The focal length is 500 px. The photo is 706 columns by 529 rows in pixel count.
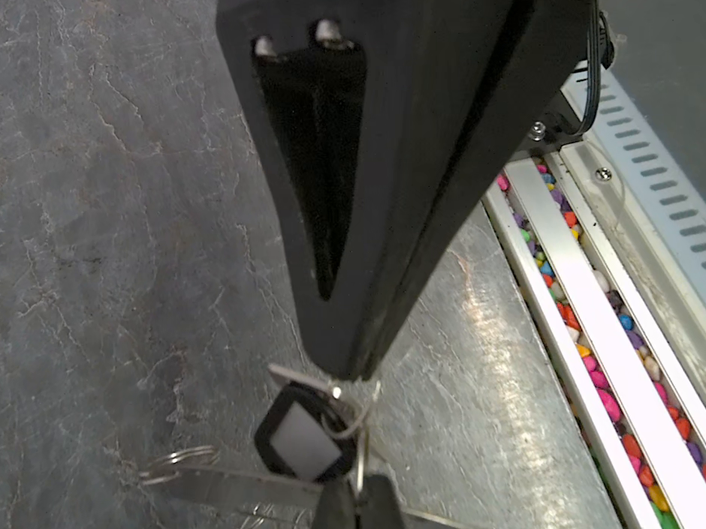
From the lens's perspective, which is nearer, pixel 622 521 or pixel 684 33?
pixel 622 521

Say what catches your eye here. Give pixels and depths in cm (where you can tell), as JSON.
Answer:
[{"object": "black tag", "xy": [304, 443], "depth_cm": 11.1}, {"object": "key", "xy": [291, 377]}]

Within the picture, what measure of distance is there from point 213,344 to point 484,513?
15.7 cm

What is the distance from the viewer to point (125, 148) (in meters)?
0.35

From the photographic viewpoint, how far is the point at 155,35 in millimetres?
406

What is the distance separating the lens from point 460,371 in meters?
0.27

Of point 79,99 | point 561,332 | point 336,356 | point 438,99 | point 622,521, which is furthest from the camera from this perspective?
point 79,99

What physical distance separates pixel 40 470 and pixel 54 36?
328 mm

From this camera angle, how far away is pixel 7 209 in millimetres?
327

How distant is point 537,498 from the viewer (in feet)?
0.80

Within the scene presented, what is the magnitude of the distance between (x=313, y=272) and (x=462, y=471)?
0.18m

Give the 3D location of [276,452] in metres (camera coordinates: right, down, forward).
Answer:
(-0.017, 0.038, 0.115)

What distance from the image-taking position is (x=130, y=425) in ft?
0.86

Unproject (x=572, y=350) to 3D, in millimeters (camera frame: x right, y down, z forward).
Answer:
(118, 42, 280)

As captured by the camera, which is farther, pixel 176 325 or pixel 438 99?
pixel 176 325

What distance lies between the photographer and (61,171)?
341mm

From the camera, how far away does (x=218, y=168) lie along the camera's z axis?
1.110 feet

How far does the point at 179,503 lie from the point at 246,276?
4.48 inches
